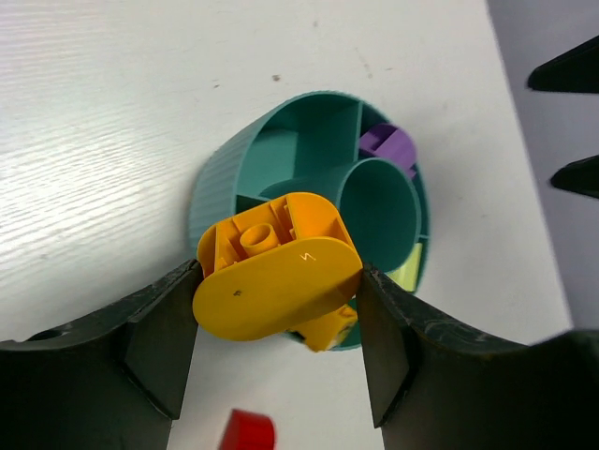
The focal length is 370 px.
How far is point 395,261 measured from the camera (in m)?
0.205

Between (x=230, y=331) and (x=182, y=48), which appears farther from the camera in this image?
(x=182, y=48)

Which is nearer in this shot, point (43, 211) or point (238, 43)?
point (43, 211)

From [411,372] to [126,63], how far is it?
0.252m

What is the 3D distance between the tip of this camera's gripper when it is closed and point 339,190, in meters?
0.054

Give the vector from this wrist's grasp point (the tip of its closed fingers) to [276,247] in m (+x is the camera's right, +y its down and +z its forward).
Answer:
(0.000, -0.010, -0.027)

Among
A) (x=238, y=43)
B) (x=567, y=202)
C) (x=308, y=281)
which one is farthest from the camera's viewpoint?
(x=567, y=202)

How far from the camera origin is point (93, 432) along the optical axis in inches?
2.81

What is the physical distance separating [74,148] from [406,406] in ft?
0.746

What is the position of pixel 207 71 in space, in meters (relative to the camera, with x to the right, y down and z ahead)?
(-0.063, -0.116, 0.270)

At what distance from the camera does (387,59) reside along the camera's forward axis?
38.1 cm

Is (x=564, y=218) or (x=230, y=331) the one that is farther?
(x=564, y=218)

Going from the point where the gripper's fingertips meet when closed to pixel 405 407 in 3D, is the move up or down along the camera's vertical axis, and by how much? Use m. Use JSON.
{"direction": "down", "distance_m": 0.024}

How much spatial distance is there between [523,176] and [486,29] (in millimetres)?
213

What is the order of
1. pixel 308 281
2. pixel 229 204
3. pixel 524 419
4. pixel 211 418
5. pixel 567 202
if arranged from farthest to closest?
pixel 567 202 → pixel 211 418 → pixel 229 204 → pixel 308 281 → pixel 524 419

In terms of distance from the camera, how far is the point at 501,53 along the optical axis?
557mm

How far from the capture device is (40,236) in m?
0.209

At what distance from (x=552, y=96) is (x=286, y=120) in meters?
0.490

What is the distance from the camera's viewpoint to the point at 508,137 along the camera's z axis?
0.515m

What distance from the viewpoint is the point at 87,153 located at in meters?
0.224

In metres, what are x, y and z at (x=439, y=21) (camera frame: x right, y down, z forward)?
(0.177, -0.250, 0.439)

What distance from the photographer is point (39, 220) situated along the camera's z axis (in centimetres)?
20.9

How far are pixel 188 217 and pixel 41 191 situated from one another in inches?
3.43

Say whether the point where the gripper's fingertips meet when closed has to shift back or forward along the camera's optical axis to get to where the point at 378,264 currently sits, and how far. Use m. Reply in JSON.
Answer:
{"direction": "forward", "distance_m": 0.061}

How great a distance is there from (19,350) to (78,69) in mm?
228

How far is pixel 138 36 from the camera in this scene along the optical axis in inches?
9.62

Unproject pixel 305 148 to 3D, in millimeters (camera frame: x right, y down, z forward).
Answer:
(9, -56, 260)
